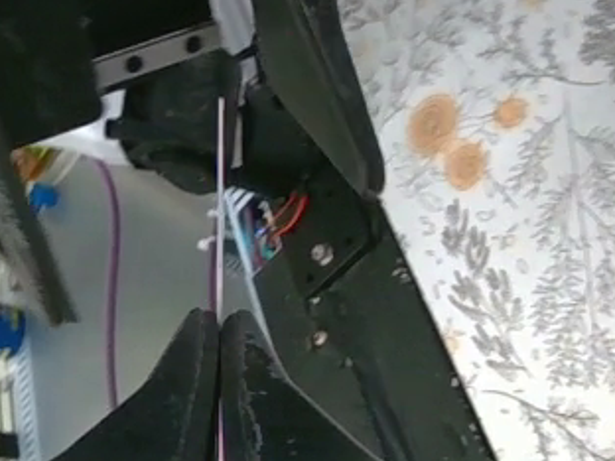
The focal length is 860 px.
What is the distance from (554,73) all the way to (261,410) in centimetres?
41.5

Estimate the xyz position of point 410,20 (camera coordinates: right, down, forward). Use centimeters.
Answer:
(6.6, -13.7, 56.3)

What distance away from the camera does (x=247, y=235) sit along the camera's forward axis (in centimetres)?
63.9

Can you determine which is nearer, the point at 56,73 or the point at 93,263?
the point at 56,73

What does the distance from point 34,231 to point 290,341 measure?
0.40m

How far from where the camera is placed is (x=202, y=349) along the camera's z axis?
114 mm

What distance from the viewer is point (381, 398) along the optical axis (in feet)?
1.67

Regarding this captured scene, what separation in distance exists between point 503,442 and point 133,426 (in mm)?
384

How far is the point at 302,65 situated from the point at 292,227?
0.38 m

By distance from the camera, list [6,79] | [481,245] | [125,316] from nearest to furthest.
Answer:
[6,79] → [481,245] → [125,316]

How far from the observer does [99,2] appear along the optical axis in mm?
231

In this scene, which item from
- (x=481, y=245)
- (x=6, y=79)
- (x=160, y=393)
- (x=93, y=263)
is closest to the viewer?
(x=160, y=393)

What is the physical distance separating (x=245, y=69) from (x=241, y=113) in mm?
31

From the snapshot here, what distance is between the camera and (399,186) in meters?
0.54

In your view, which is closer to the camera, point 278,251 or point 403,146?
point 403,146

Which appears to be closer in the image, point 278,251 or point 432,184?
point 432,184

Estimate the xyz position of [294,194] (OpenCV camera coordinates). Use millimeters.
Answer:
(-10, -26, 598)

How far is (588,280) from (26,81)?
0.989 feet

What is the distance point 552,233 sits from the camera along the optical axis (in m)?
0.45

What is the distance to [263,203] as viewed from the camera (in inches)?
24.69

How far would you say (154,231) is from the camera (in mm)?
746

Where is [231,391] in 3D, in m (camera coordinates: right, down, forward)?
(-0.009, 0.019, 0.102)

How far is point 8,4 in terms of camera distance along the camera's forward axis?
0.693 ft
